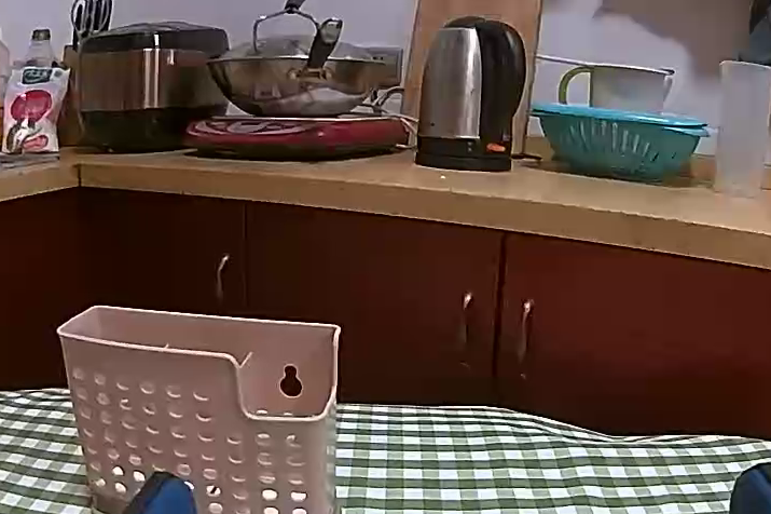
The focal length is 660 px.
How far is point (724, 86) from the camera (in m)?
0.959
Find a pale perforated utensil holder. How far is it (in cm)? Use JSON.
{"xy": [214, 401], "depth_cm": 37.8}
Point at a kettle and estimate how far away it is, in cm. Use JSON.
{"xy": [477, 59], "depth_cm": 93.5}
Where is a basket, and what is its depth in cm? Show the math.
Position in the image: (596, 141)
Endpoints: (545, 135), (694, 152)
Size in pixels = √((694 − 545)² + (152 − 135)²) = 150 px
Actual size ≈ 24.1 cm
Depth = focal length × actual size / size in pixels = 660 × 24.1 / 150 = 106.0 cm
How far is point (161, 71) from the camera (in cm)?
106.0
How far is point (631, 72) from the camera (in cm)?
101.3
